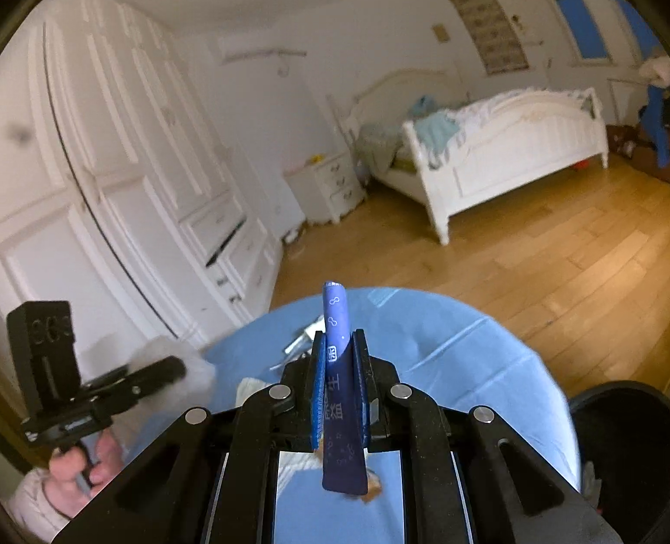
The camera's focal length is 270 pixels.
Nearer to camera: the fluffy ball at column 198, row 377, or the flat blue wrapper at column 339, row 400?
The flat blue wrapper
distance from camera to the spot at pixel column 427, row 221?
1.77 m
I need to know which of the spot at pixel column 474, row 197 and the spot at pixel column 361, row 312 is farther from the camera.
The spot at pixel column 474, row 197
